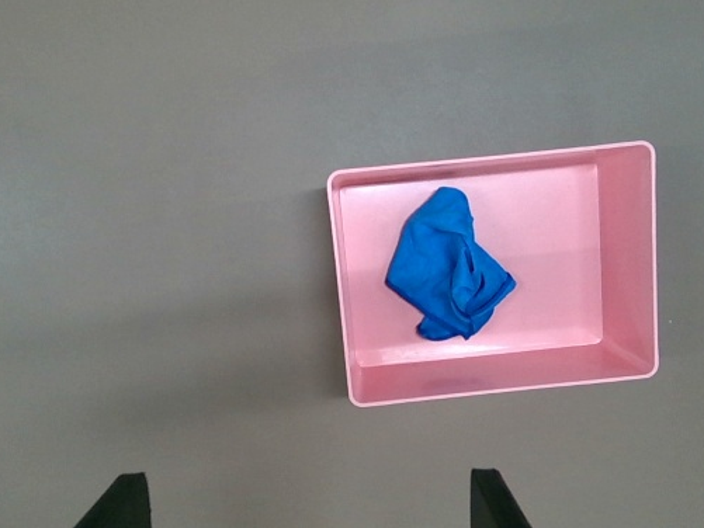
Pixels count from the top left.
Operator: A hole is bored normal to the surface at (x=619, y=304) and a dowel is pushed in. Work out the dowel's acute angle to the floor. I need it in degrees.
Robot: 6 deg
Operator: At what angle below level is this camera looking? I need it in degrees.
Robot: 84 deg
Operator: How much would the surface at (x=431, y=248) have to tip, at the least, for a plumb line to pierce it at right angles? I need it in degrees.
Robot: 14 deg
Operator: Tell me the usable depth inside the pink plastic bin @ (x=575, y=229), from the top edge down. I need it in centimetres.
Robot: 8.5 centimetres
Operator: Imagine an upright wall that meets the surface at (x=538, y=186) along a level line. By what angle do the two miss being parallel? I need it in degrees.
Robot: 89 deg
